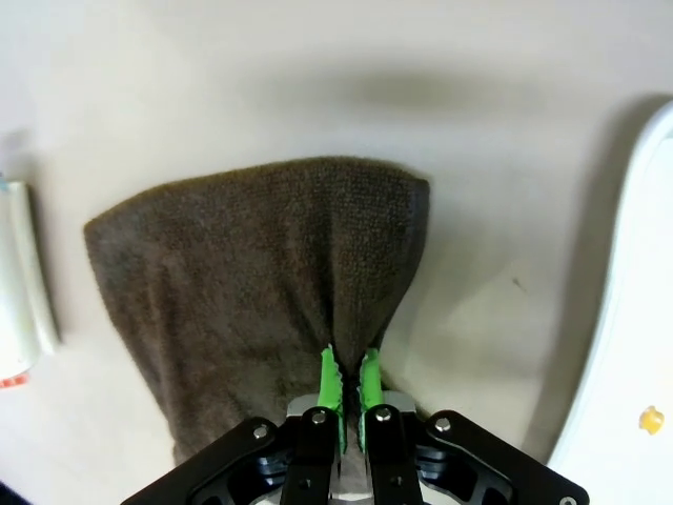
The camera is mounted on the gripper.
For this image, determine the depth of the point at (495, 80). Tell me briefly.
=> The depth of the point at (495, 80) is 122 mm.
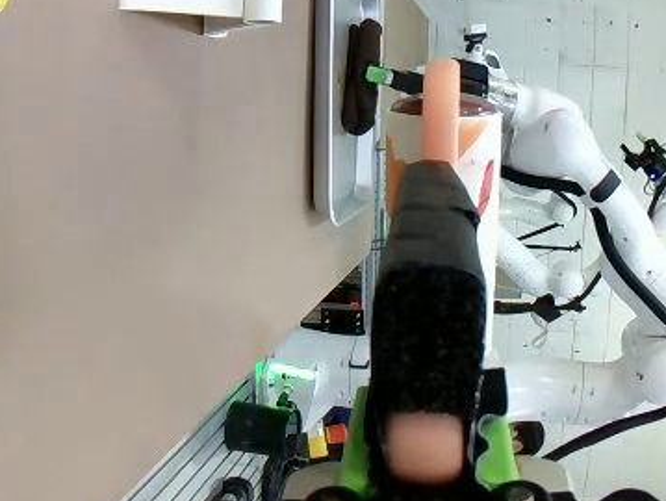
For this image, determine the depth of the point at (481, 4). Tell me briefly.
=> The depth of the point at (481, 4) is 3756 mm.
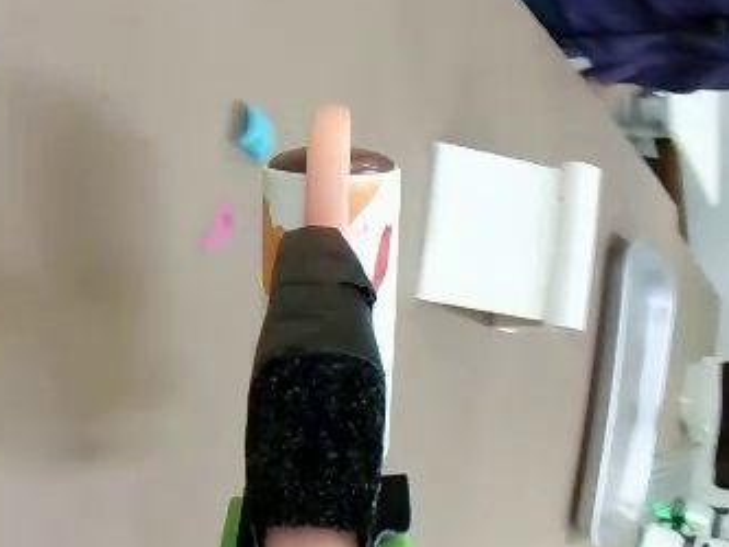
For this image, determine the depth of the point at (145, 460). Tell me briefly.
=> The depth of the point at (145, 460) is 313 mm.
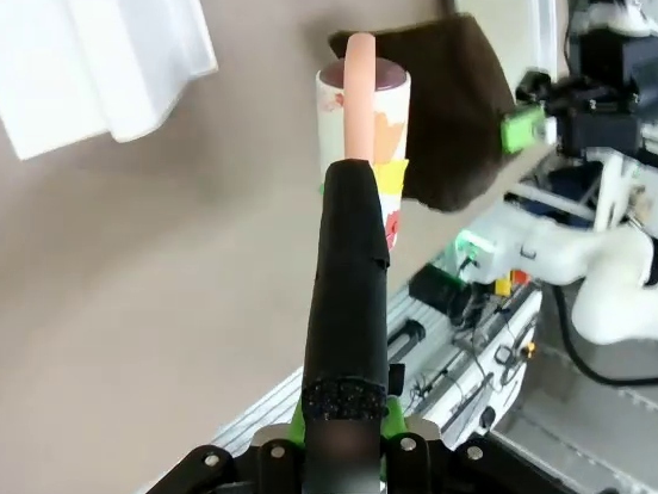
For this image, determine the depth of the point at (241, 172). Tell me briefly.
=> The depth of the point at (241, 172) is 337 mm.
